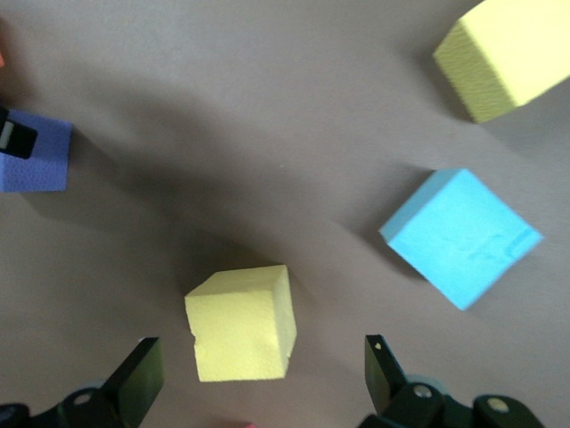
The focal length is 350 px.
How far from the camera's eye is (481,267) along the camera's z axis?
0.646 ft

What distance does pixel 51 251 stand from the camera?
30.0cm

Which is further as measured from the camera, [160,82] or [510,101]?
[160,82]

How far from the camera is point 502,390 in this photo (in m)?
0.255

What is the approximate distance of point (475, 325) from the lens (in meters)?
0.254

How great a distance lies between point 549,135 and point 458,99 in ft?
0.219

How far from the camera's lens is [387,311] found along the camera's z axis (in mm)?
263

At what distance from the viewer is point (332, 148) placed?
258mm

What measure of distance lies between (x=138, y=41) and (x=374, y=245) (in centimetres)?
24.4

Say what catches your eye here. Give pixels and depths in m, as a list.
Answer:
- yellow block (240, 323): 0.211 m

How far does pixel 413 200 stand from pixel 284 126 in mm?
108

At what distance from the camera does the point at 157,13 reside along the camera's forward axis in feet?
0.875

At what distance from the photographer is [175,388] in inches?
11.63

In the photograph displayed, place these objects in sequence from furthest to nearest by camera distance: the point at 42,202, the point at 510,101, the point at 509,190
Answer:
the point at 42,202
the point at 509,190
the point at 510,101

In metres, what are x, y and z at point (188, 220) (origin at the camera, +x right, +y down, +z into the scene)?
(-0.080, 0.004, 0.278)

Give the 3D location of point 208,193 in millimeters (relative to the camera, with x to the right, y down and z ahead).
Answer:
(-62, -18, 273)

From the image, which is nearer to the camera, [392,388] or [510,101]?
[392,388]

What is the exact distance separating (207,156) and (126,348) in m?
0.181
